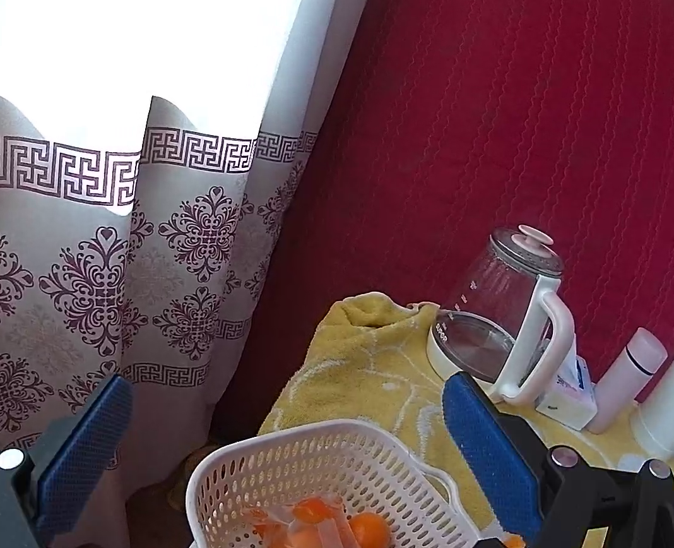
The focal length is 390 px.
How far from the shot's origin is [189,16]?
385 millimetres

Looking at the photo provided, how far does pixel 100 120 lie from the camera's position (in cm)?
26.4

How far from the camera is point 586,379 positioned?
481 mm

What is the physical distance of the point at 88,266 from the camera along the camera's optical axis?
309 millimetres

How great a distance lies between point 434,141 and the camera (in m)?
0.835

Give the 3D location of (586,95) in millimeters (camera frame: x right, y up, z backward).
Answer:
(623, 419, -727)

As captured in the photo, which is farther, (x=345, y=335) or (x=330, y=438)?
(x=345, y=335)

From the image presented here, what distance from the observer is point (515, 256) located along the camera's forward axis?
0.409m

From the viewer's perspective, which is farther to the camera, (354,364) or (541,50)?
(541,50)

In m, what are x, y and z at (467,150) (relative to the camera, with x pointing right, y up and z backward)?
(0.302, 0.276, -0.819)

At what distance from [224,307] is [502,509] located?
0.757 meters

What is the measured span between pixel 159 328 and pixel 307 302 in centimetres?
45.2

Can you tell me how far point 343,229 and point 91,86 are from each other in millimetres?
699

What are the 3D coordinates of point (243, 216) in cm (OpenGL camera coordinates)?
(-17.3, 10.7, -70.8)

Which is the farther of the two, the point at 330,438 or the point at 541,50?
the point at 541,50

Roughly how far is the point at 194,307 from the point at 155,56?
37.7 centimetres

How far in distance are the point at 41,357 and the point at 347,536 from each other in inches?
14.77

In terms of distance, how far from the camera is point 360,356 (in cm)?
43.4

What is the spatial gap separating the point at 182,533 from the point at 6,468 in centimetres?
95.6

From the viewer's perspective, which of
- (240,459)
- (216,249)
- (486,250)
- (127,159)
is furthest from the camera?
(216,249)

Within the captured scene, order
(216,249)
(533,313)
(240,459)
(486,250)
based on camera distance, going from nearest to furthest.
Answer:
(240,459) → (533,313) → (486,250) → (216,249)

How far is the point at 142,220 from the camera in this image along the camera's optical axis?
481mm

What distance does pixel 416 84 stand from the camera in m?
0.826
